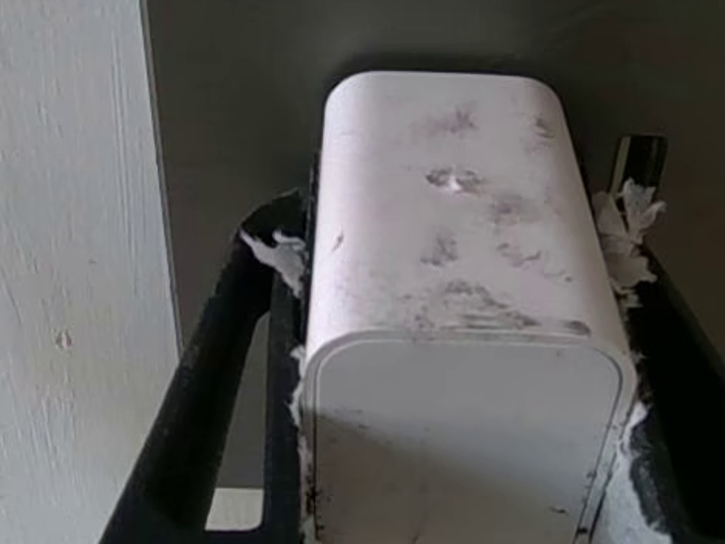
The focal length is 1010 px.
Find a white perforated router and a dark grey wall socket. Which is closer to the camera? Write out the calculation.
White perforated router: pixel (466, 397), depth ≈ 8.8 cm
Dark grey wall socket: pixel (707, 47), depth ≈ 11.5 cm
Comparison: 8.8 < 11.5
Closer to the camera: white perforated router
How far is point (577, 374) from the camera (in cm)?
8.6
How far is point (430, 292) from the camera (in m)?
0.09
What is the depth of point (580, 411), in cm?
8.9
